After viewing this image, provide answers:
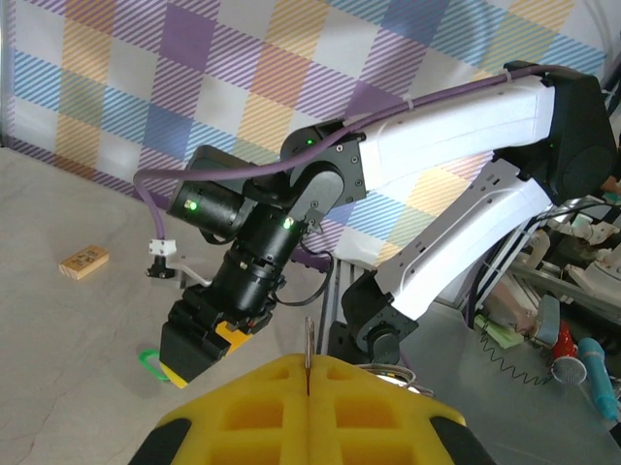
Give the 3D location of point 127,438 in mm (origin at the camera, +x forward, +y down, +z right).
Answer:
(353, 192, -166)

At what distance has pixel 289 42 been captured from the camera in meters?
0.65

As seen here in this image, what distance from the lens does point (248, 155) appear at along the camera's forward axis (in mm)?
743

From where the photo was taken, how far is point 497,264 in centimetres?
74.3

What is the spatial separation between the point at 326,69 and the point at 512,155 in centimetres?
38.6

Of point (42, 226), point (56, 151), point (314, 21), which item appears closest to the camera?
point (42, 226)

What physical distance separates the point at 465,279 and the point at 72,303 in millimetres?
697

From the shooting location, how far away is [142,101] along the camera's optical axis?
2.373ft

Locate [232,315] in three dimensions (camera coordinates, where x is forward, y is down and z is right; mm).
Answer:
(339, 73, -65)

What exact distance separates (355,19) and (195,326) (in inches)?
21.73

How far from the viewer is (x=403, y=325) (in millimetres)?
439

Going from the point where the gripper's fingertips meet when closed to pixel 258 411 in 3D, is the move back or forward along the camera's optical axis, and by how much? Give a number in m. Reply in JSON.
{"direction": "back", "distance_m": 0.020}

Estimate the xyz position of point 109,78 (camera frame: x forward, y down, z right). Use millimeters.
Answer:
(713, -293, -370)

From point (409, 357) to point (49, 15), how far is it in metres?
0.86

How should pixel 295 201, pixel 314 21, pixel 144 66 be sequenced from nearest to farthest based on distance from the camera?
pixel 295 201 → pixel 314 21 → pixel 144 66

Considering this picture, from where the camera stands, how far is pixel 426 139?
0.33 m

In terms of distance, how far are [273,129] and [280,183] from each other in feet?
1.39

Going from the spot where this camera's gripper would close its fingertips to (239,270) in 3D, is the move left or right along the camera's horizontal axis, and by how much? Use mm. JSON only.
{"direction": "left", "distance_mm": 60}

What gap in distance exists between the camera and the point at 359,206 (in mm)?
759

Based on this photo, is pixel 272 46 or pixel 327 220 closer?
pixel 272 46

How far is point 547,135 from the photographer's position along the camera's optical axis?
0.35m

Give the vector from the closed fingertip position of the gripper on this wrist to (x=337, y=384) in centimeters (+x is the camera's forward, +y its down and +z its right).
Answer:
(-1.7, -0.5, 0.6)

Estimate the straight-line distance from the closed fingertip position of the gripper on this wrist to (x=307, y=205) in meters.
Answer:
0.23

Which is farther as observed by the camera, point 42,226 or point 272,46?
point 272,46

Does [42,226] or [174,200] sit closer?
[174,200]

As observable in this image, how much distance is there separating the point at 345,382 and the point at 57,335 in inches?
17.73

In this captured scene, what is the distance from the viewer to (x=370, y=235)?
2.565 feet
